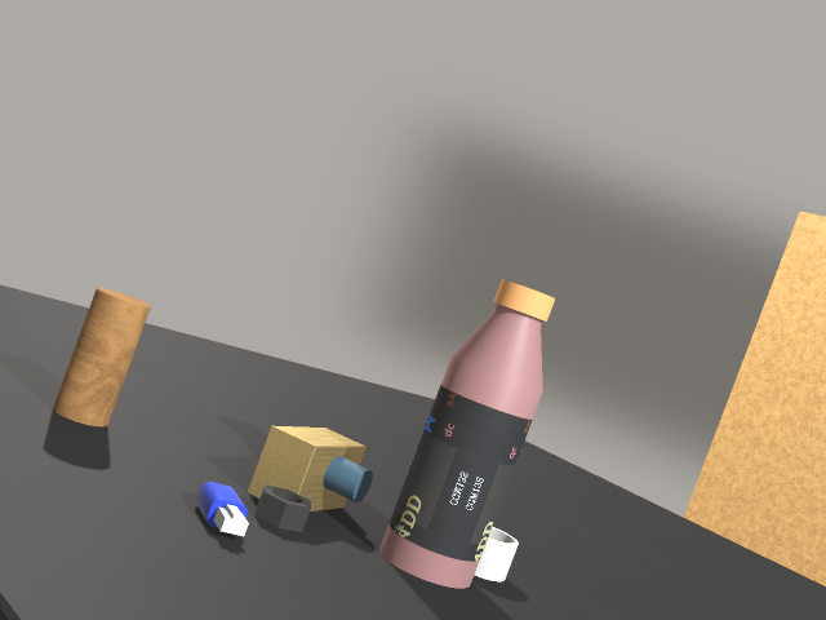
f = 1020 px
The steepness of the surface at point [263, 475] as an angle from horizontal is 90°.
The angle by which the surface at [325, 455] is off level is 89°.
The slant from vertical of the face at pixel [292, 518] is 0°.
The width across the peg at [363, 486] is 2.0 cm.
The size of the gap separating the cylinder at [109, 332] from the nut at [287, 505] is 11.4 cm.
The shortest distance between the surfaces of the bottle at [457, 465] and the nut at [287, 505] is 4.3 cm.
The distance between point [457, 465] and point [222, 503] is 12.0 cm.
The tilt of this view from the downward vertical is 89°.
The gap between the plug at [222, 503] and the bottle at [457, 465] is 8.5 cm.
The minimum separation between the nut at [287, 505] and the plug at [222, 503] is 1.7 cm.
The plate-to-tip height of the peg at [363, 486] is 2.0 cm.
